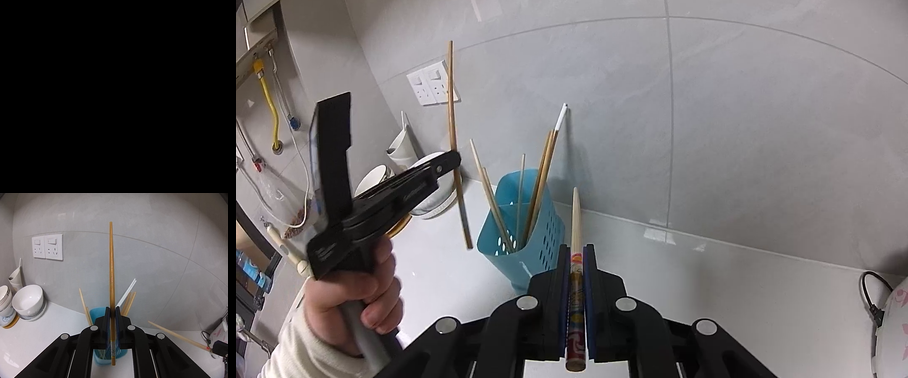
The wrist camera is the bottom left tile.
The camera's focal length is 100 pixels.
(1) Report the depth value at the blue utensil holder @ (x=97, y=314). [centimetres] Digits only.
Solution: 28.8
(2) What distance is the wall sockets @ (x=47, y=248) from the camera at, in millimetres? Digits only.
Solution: 249
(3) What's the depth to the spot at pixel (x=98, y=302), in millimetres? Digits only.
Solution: 340
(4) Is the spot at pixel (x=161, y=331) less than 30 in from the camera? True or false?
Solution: True.
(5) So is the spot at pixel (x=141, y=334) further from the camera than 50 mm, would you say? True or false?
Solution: True.
